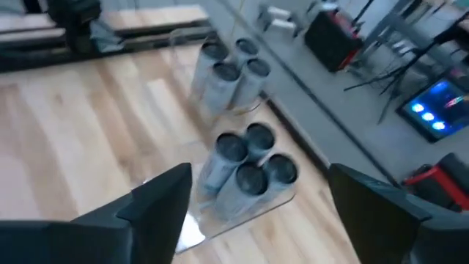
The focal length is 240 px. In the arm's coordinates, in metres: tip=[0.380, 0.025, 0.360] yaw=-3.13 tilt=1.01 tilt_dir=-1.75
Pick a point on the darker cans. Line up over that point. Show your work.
Darker cans: pixel (245, 165)
Where the gripper would land: below the image
Error right in the image ≈ 0.065 m
Error up in the image ≈ 0.123 m
Image right, in the arm's axes = (cos(yaw), sin(yaw)) = (cos(-3.13), sin(-3.13)) = (-1.000, -0.012)
Image up, in the arm's axes = (-sin(yaw), cos(yaw)) = (0.012, -1.000)
Move = error right × image right + error up × image up = 0.065 × (-1.000, -0.012) + 0.123 × (0.012, -1.000) = (-0.064, -0.124) m
New position = tip + move = (0.380, 0.025) + (-0.064, -0.124) = (0.316, -0.099) m
Length of the move = √((-0.064)² + (-0.124)²) = 0.140 m
Lined up already (within 0.02 m)? 0.140 ≥ 0.02, so no
